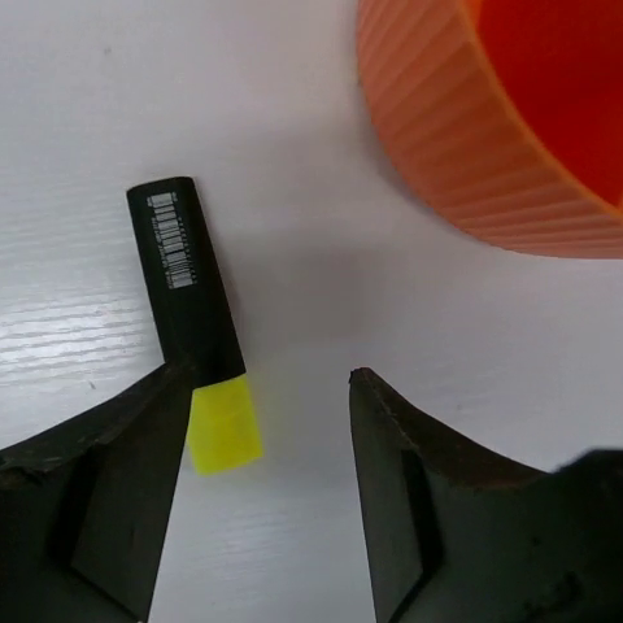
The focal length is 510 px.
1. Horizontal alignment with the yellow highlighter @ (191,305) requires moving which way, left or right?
left
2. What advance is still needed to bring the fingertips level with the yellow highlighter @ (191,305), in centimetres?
around 3.3 centimetres
